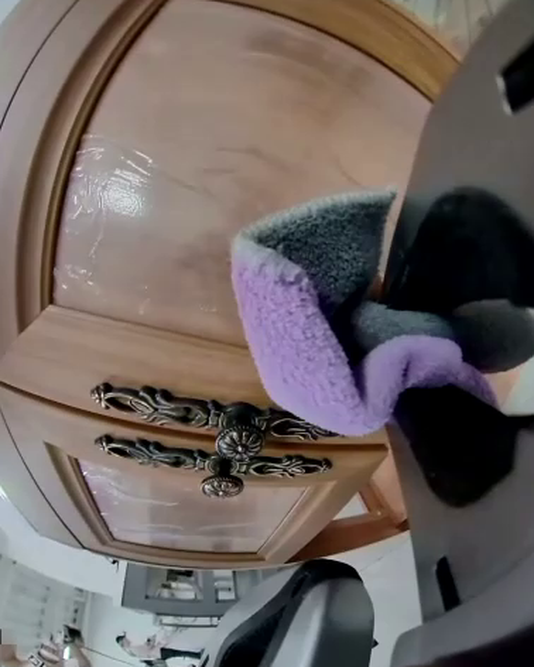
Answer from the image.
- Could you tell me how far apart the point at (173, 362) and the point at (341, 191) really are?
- 104 mm
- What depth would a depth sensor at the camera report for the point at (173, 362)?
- 88 mm
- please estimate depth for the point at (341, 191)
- 80 mm
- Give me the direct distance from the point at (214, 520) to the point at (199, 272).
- 207 mm
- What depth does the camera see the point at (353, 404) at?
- 65 mm
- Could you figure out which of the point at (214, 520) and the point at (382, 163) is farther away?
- The point at (214, 520)
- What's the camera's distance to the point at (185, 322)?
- 89 mm
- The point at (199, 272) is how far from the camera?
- 83 mm
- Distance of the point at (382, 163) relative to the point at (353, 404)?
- 107 mm
